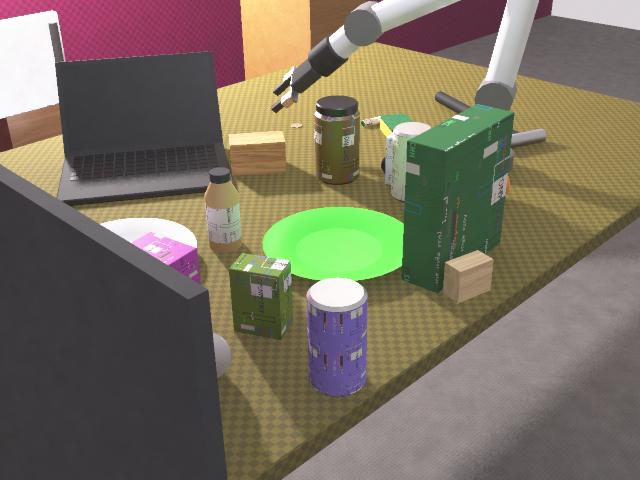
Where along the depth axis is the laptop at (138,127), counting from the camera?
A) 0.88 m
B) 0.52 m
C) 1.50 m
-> C
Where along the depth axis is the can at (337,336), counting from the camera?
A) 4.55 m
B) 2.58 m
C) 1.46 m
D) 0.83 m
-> D
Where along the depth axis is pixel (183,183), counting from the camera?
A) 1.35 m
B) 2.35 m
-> A
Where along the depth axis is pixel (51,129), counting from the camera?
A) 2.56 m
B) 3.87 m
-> A
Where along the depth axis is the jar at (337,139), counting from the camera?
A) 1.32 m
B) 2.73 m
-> A
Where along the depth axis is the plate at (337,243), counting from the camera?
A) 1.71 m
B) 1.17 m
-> B
